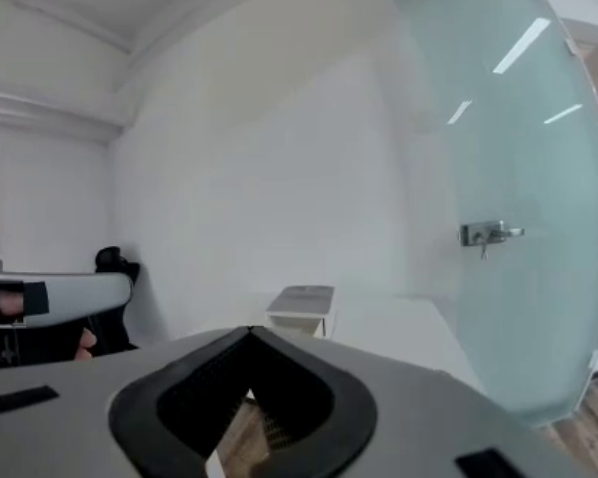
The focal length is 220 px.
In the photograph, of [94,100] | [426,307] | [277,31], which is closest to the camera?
[426,307]

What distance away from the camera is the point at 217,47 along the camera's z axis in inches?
38.18

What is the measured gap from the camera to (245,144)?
3.303ft

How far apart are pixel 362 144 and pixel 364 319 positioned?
0.67 meters

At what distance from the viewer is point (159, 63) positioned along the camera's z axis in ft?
3.63

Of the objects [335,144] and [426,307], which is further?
[335,144]

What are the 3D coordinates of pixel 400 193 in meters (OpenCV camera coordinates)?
(0.403, -0.172, 0.843)

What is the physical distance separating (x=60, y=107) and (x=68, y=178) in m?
0.61

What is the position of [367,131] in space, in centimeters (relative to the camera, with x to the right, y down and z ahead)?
(29.4, -43.5, 84.6)

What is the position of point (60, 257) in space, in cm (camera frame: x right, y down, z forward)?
(-179.8, 18.7, 106.4)

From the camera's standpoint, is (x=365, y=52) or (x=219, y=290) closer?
(x=365, y=52)

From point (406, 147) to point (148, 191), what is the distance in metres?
1.53

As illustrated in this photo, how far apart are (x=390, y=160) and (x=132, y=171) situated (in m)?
1.69

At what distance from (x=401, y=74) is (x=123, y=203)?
6.438 ft

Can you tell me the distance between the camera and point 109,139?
1311 mm

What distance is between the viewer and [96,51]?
1.04m

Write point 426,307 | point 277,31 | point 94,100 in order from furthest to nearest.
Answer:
1. point 94,100
2. point 277,31
3. point 426,307

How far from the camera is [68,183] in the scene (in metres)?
1.11

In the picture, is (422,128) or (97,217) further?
(97,217)

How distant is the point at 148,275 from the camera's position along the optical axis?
4.400ft

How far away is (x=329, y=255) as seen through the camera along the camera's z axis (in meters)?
0.96

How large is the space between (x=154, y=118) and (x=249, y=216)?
105.6cm

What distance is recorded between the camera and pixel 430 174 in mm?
796
